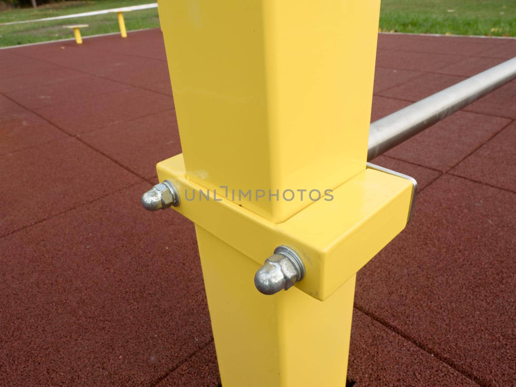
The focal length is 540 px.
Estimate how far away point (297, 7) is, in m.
0.271
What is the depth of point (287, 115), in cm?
27.9
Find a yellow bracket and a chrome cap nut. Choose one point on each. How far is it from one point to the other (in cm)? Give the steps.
Yellow bracket: at (309, 228), depth ≈ 28.7 cm
Chrome cap nut: at (280, 271), depth ≈ 28.4 cm
Difference in the image plane ≈ 2.8 cm
Depth difference = 28.7 - 28.4 = 0.3 cm
Distance = √(difference in the image plane² + depth difference²) = √(2.8² + 0.3²) = 2.8 cm
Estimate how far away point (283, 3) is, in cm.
26.8
